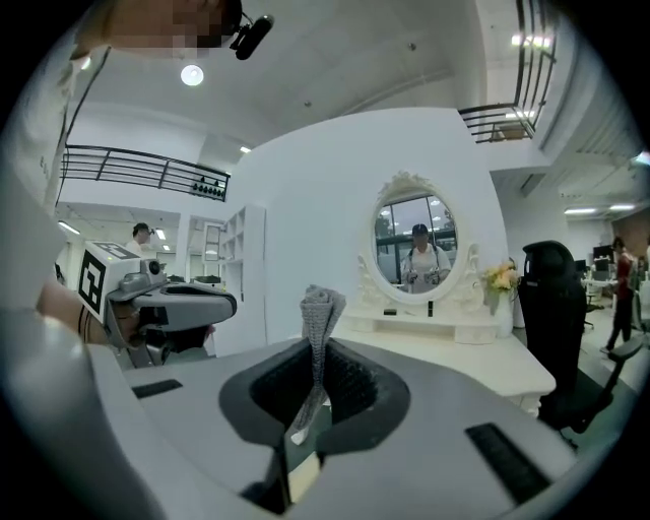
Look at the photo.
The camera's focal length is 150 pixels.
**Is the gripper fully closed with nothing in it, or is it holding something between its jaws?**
Closed on a grey cloth-like item

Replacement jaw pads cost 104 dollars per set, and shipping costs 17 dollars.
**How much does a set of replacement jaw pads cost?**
104 dollars

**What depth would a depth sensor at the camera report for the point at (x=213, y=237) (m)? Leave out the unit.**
2.13

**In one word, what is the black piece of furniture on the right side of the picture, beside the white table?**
Chair

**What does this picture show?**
A fisheye view from a gripper in a bright white room with an ornate oval mirror above a white dressing table, a black office chair and people in the background.

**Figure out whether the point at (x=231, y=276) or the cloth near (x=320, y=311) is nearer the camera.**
cloth near (x=320, y=311)

